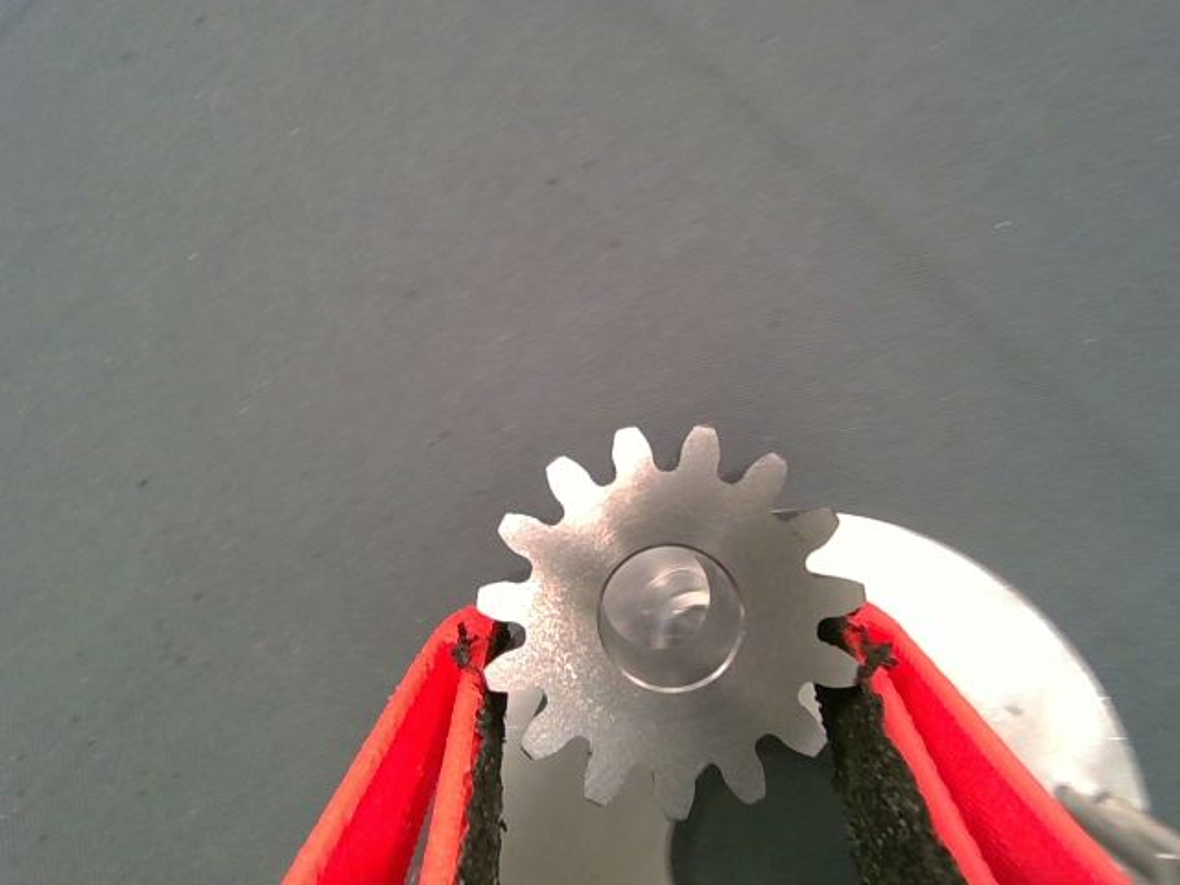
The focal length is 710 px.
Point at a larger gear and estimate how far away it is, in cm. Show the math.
Position in the image: (670, 607)
Edges: (498, 583), (847, 655)
Size in pixels = √((847 − 498)² + (655 − 583)²) = 356 px
Actual size ≈ 3.8 cm
Depth = focal length × actual size / size in pixels = 710 × 3.8 / 356 = 7.6 cm
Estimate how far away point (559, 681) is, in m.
0.07
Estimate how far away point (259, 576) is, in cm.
15.3
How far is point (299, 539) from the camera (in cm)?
15.3
